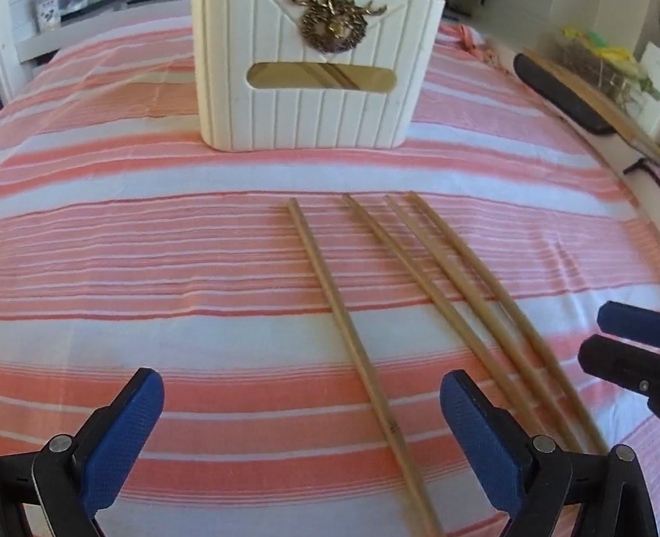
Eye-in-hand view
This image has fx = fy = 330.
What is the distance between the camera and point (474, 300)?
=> ~167 millimetres
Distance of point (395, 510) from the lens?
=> ~103 millimetres
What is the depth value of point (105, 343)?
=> ~123 millimetres
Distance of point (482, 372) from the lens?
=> ~144 millimetres
